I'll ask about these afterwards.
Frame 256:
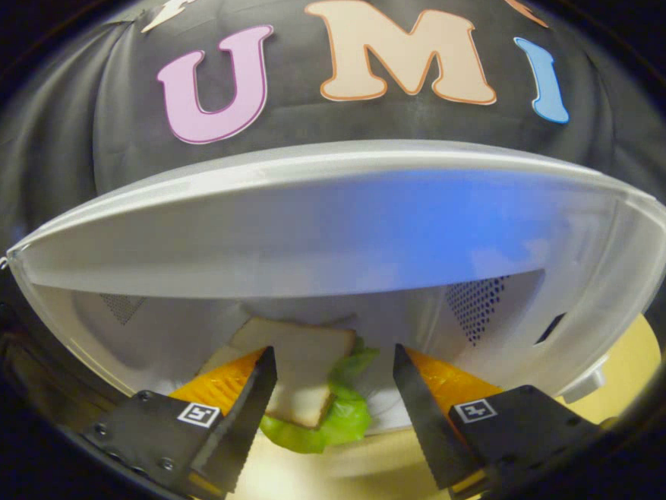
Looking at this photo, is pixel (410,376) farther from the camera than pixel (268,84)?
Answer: No
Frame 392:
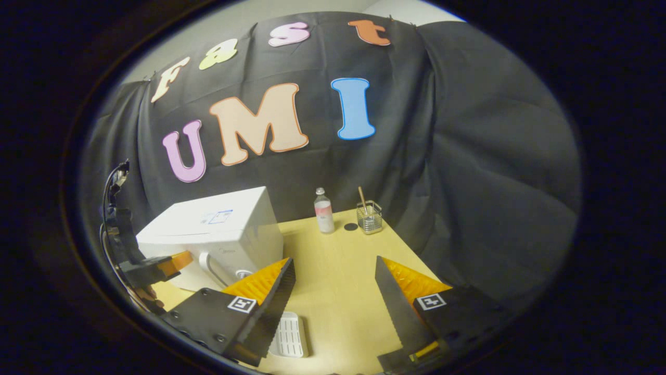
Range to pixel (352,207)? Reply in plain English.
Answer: Pixel (352,207) lies at roughly 73.9 cm from the camera.
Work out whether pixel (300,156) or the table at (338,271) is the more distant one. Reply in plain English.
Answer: Of pixel (300,156) and the table at (338,271), the one sitting further away is pixel (300,156).
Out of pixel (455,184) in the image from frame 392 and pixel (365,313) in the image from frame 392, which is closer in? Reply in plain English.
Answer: Between pixel (455,184) in the image from frame 392 and pixel (365,313) in the image from frame 392, the one more in the foreground is pixel (365,313) in the image from frame 392.
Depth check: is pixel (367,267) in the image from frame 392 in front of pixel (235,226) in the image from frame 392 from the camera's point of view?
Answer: No
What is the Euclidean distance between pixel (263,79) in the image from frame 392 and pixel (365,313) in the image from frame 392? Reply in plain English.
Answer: Going straight from pixel (263,79) in the image from frame 392 to pixel (365,313) in the image from frame 392 covers 87.2 cm.
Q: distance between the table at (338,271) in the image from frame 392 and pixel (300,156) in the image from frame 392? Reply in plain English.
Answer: The straight-line distance between the table at (338,271) in the image from frame 392 and pixel (300,156) in the image from frame 392 is 46.5 cm.
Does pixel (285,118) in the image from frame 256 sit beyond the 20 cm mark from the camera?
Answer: Yes
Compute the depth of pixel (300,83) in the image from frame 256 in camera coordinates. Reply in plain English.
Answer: The camera is separated from pixel (300,83) in the image from frame 256 by 33.8 cm.
